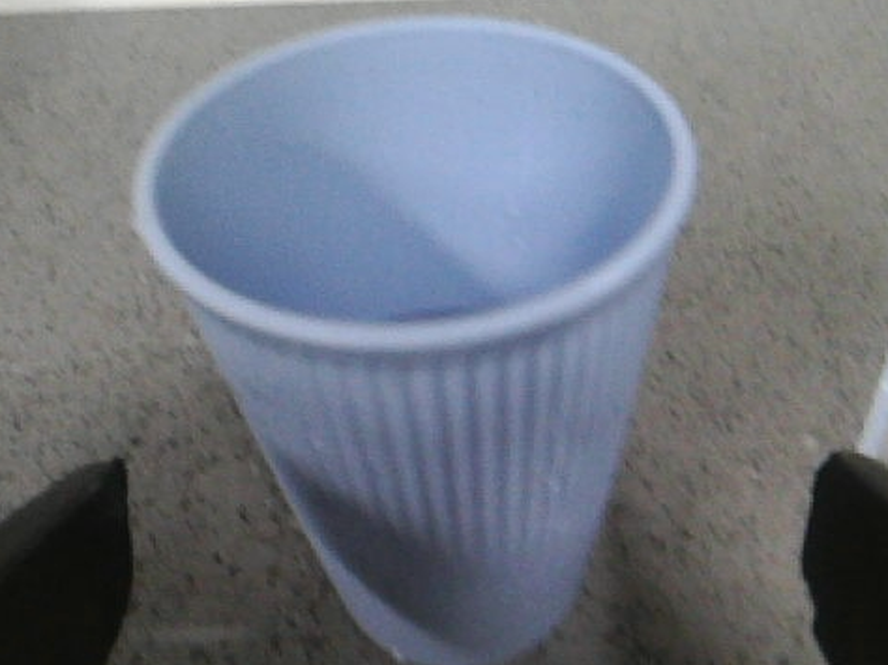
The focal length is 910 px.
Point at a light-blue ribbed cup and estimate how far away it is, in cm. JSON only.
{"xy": [413, 220], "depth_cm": 18.6}
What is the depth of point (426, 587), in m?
0.156
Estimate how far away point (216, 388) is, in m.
0.247
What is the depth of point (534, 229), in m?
0.180
